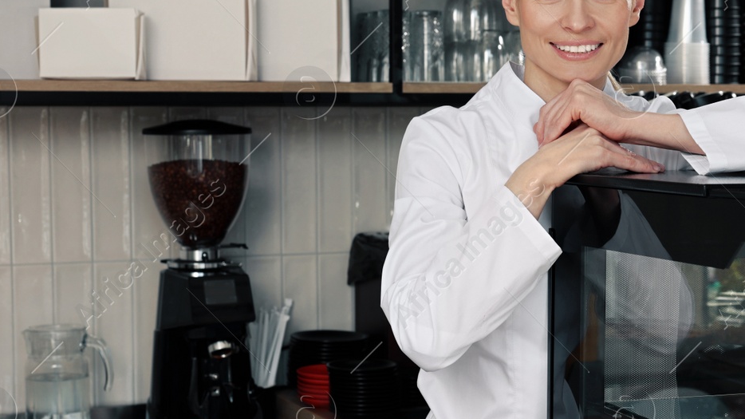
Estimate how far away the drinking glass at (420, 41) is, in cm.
254.5
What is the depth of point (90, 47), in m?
2.264
